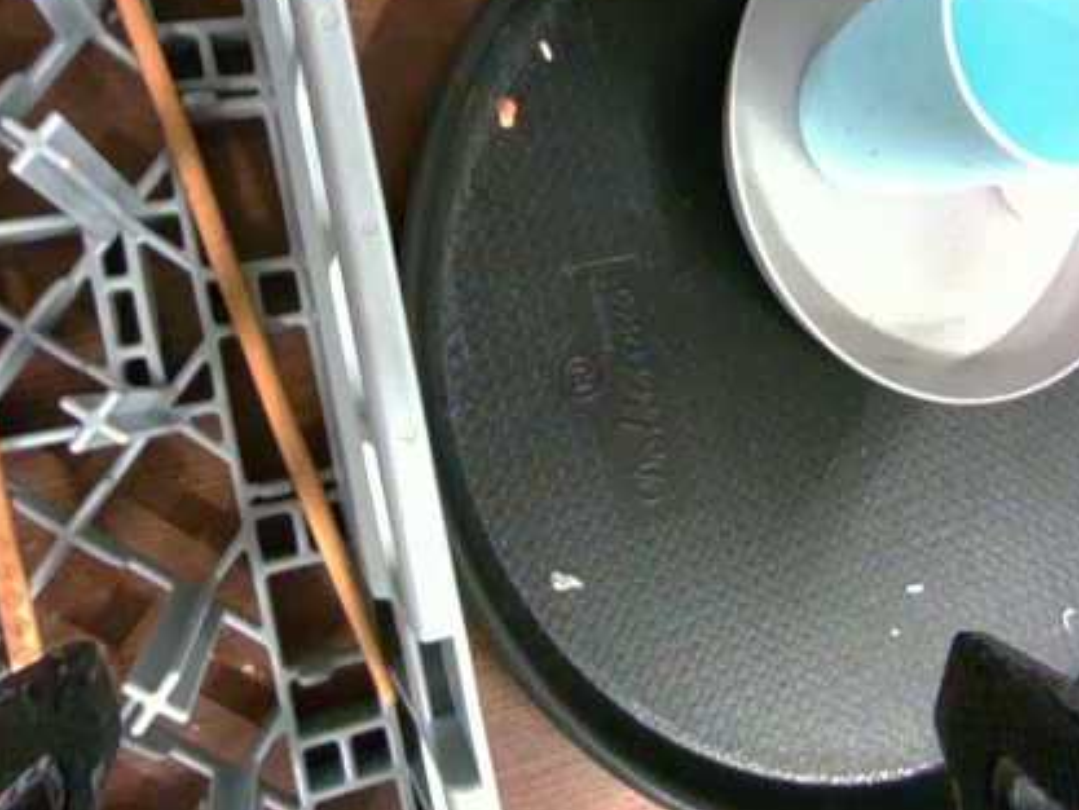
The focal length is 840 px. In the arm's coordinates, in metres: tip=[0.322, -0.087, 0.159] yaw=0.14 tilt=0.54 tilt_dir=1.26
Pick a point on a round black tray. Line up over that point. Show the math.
Round black tray: pixel (746, 526)
Where the gripper would land: (437, 571)
Error right in the image ≈ 0.122 m
Error up in the image ≈ -0.008 m, after correcting for the viewing angle (in raw pixels, the point is above the landing spot)
Image right, in the arm's axes = (cos(yaw), sin(yaw)) = (cos(0.14), sin(0.14)) = (0.990, 0.140)
Image up, in the arm's axes = (-sin(yaw), cos(yaw)) = (-0.140, 0.990)
Move = error right · image right + error up · image up = 0.122 · (0.990, 0.140) + (-0.008) · (-0.140, 0.990) = (0.122, 0.009) m
Target = tip + move = (0.322, -0.087) + (0.122, 0.009) = (0.444, -0.078) m
Length of the move = √(0.122² + 0.009²) = 0.122 m
Lined up already (within 0.02 m)? 0.122 ≥ 0.02, so no
